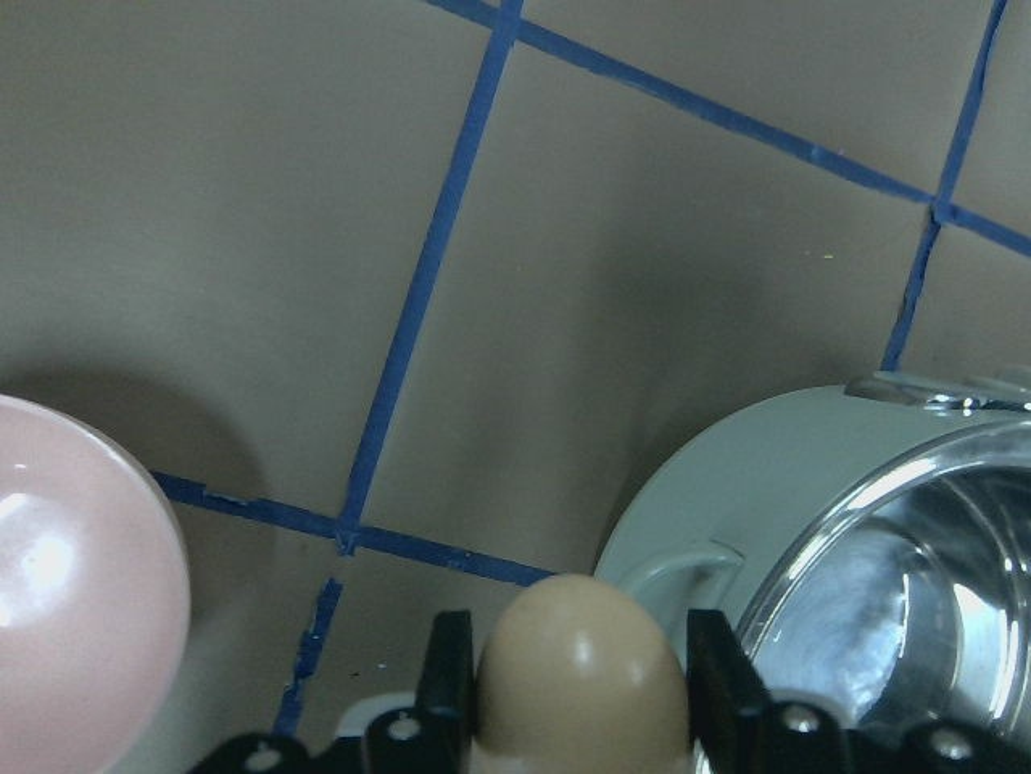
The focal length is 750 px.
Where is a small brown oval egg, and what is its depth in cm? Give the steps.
Position in the image: (582, 692)
Edges: (477, 674), (682, 674)
Size in pixels = 682 − 477 = 205 px
Real size ≈ 4.0 cm
Depth = focal length × real size ÷ size in pixels = 750 × 4.0 ÷ 205 = 14.6 cm
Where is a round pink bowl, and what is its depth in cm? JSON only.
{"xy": [94, 584], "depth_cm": 28.9}
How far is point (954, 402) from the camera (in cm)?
30.2
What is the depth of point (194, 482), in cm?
31.4
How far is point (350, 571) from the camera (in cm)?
33.0
